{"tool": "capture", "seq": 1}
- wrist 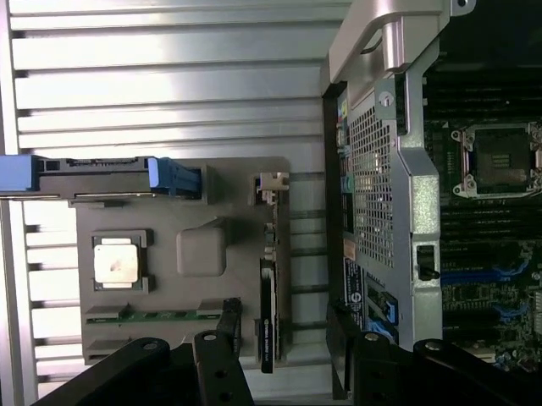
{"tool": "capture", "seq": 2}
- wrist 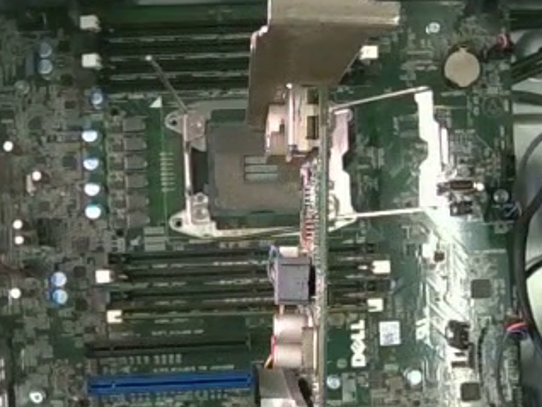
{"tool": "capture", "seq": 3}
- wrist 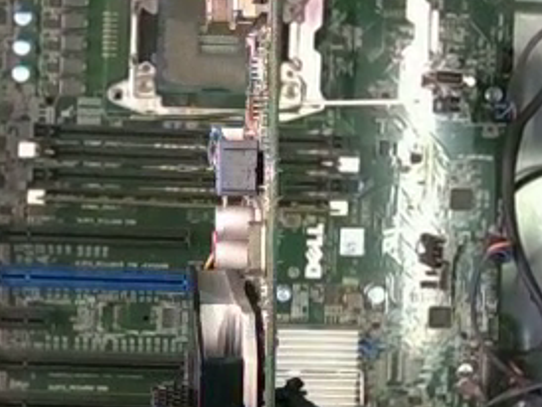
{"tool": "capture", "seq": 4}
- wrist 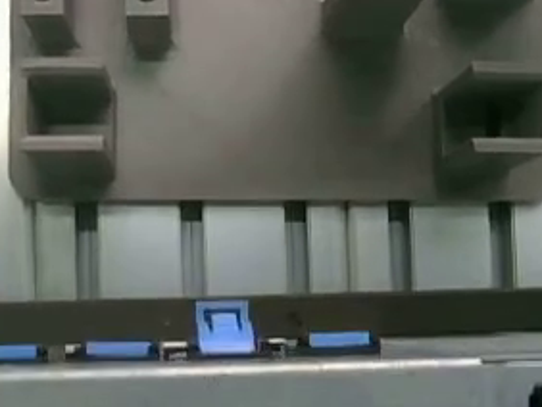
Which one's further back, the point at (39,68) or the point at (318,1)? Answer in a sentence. Depth comparison of the point at (39,68) and the point at (318,1): the farther is the point at (318,1).
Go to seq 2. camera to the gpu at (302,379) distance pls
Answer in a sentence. Relative to the camera, the gpu at (302,379) sits at a depth of 14.3 centimeters.
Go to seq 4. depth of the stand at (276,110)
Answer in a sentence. The stand at (276,110) sits 29.3 centimeters from the camera.
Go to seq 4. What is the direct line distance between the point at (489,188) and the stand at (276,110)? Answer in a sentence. Going straight from the point at (489,188) to the stand at (276,110) covers 8.7 centimeters.
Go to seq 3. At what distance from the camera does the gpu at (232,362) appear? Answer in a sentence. From the lens, the gpu at (232,362) is about 13.5 centimeters away.
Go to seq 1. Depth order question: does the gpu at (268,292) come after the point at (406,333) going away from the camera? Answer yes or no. Yes
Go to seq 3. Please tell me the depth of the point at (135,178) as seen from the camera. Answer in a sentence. Along the camera's viewing axis, the point at (135,178) is 36.6 centimeters out.
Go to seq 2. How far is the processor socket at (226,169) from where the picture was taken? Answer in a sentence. Judging by eye, the processor socket at (226,169) is 37.3 centimeters from the camera.
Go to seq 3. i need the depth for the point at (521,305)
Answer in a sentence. The point at (521,305) lies at roughly 40.5 centimeters from the camera.
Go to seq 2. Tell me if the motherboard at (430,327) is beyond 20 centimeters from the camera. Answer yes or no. Yes
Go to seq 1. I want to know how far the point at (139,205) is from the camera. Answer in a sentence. The point at (139,205) lies at roughly 34.0 centimeters from the camera.
